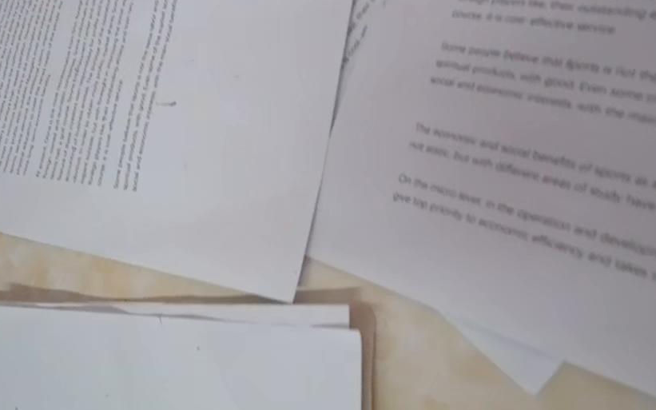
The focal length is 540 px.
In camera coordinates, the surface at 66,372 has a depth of ten inches.
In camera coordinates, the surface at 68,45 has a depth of twelve inches.
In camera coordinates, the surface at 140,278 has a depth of ten inches.
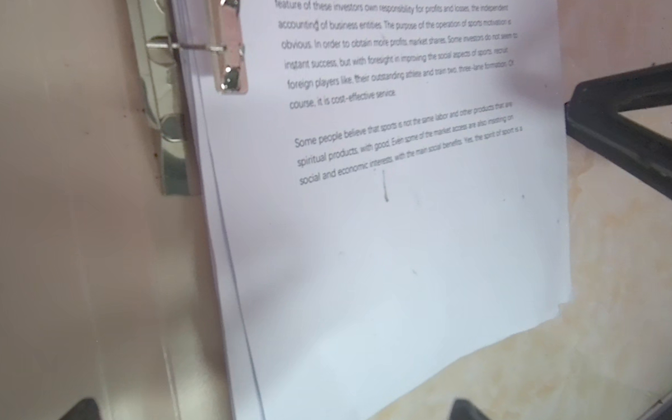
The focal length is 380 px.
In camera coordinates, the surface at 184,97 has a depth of four inches.
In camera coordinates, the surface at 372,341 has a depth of seven inches.
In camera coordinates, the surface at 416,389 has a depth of eight inches.
